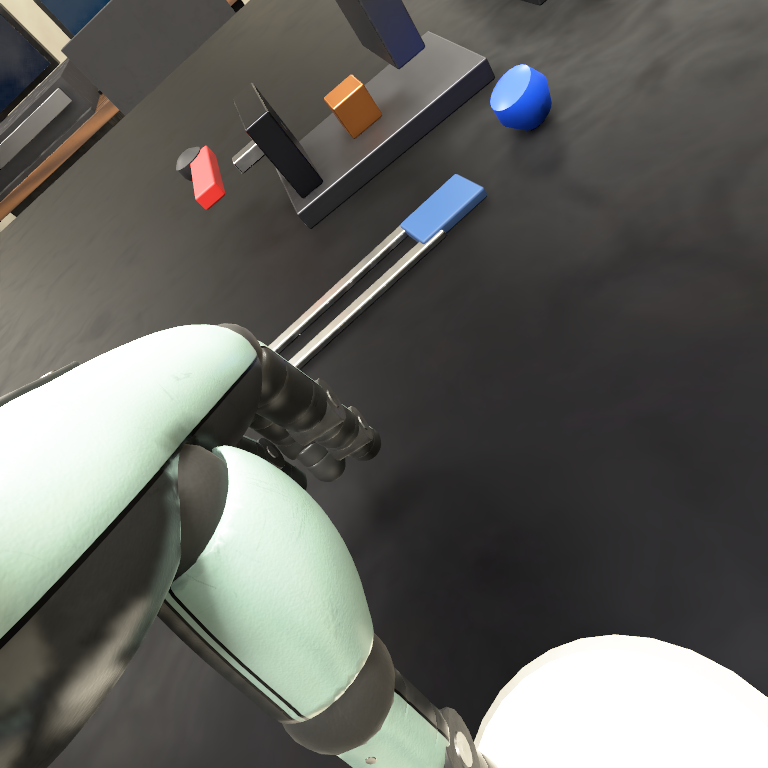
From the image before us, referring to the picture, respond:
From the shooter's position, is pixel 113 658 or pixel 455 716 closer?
pixel 113 658

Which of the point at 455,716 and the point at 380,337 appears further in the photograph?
the point at 380,337

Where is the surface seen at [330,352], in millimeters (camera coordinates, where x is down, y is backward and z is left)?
(-19, -352, 33)

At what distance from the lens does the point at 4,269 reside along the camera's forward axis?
1022 millimetres

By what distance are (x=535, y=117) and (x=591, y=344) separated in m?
0.177

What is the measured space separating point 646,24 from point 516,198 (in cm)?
14.8

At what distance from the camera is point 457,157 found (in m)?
0.395

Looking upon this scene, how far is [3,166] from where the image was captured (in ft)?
7.685

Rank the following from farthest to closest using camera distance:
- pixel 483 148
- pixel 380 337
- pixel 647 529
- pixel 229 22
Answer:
pixel 229 22 > pixel 483 148 > pixel 380 337 > pixel 647 529

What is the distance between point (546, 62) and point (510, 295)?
21.3cm

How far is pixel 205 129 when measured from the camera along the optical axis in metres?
0.793

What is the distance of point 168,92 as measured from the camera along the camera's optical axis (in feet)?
3.547

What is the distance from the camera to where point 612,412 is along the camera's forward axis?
228 millimetres

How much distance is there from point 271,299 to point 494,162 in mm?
186

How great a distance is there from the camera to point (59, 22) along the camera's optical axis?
257.0 centimetres

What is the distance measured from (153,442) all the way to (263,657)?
3.8 centimetres

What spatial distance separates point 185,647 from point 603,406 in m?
0.231

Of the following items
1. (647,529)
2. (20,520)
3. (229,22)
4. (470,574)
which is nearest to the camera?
(20,520)

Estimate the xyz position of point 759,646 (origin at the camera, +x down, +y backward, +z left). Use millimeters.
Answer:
(75, -163, -108)

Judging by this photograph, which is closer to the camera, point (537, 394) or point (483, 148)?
point (537, 394)

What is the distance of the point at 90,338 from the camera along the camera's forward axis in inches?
23.41

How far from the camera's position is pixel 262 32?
3.033 ft

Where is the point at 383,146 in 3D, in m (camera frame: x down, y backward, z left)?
(-0.180, -0.431, 0.000)
